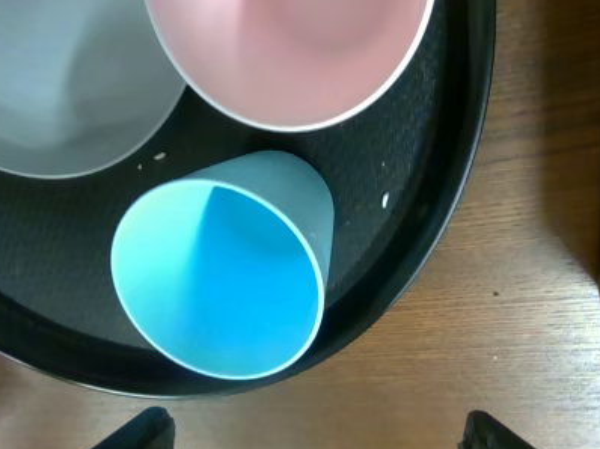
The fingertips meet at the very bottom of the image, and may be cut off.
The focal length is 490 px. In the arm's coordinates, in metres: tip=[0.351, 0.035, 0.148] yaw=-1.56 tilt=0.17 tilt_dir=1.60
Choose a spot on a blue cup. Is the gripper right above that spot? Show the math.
Blue cup: pixel (219, 279)
Spot straight below the gripper: (371, 195)
Error right in the picture: about -0.064 m
Error up in the picture: about -0.031 m
Picture right, in the arm's axes = (cos(yaw), sin(yaw)) = (cos(-1.56), sin(-1.56)) = (0.011, -1.000)
Picture up, in the arm's axes = (-sin(yaw), cos(yaw)) = (1.000, 0.011)
Move = error right * picture right + error up * picture up = -0.064 * (0.011, -1.000) + (-0.031) * (1.000, 0.011) = (-0.032, 0.064) m
New position = tip + move = (0.351, 0.035) + (-0.032, 0.064) = (0.319, 0.099) m
Distance to move = sqrt((-0.032)^2 + 0.064^2) = 0.072 m
Lined up (within 0.02 m)? 0.072 >= 0.02, so no
